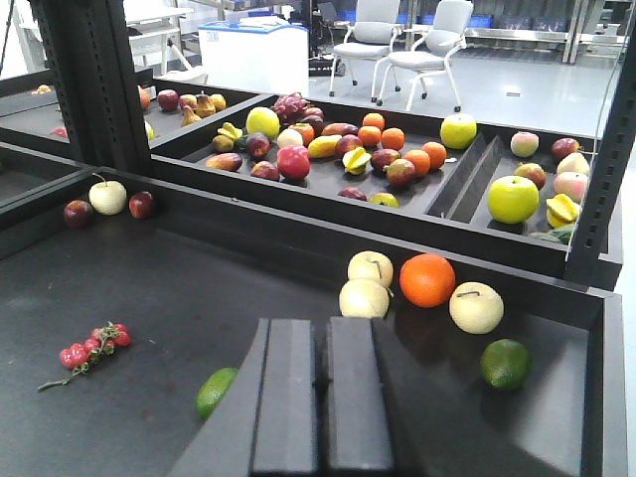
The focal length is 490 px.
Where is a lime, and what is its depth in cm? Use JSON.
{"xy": [507, 362], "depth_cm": 67.1}
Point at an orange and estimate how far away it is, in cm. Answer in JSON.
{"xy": [427, 275], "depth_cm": 81.3}
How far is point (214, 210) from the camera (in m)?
1.10
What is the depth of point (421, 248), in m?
0.91
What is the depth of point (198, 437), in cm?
8.0
